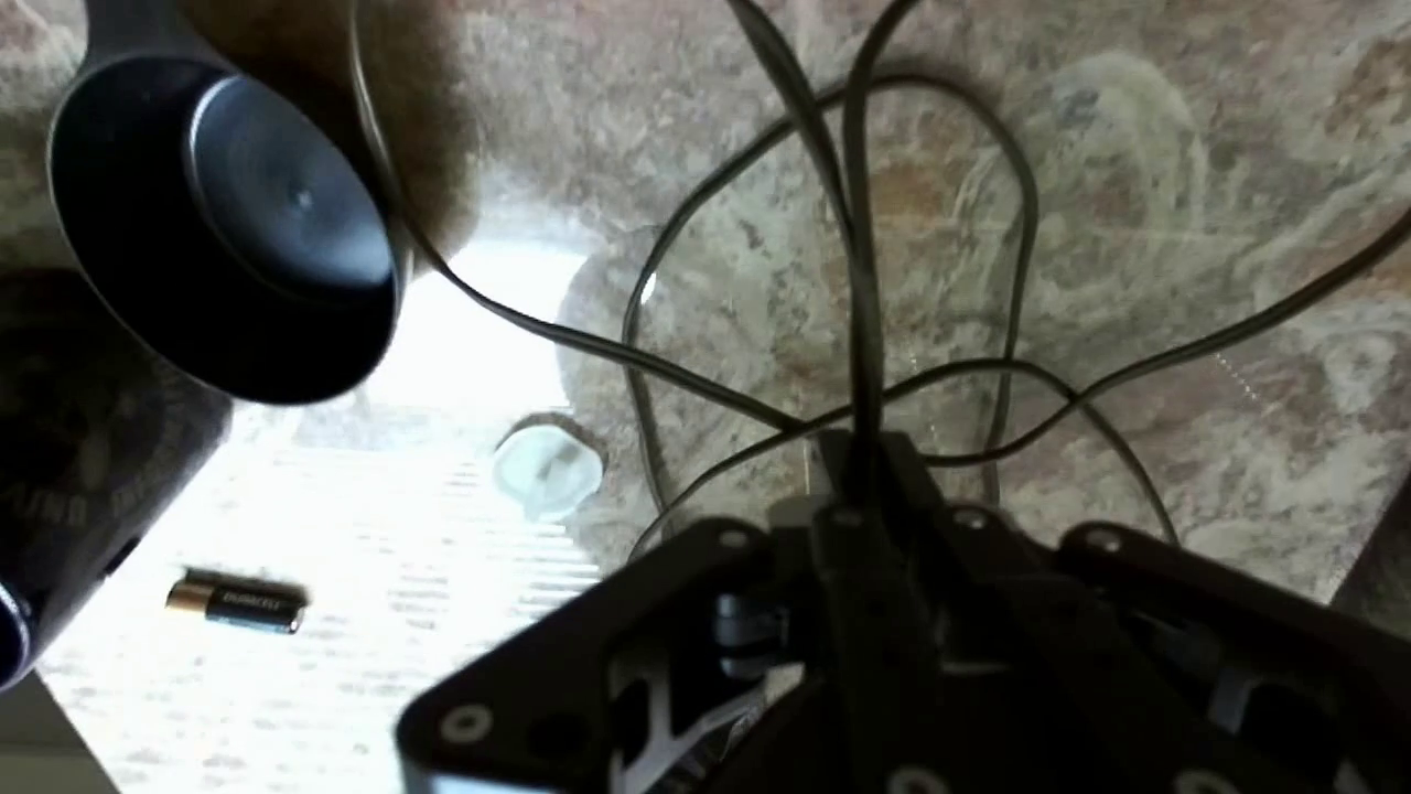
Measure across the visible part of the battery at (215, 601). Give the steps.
Physical size ≈ 5.1 cm
Endpoints: (169, 594), (302, 616)
Apparent size = √((302 - 169)² + (616 - 594)²) = 135 px
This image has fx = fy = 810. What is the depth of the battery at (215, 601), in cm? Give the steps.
Depth = focal length · physical size / apparent size = 810 · 5.1 / 135 = 30.6 cm
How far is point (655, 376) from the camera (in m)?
0.26
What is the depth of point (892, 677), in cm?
8.5
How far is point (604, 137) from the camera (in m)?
0.22
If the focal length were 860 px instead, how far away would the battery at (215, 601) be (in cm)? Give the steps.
Depth = focal length · physical size / apparent size = 860 · 5.1 / 135 = 32.5 cm
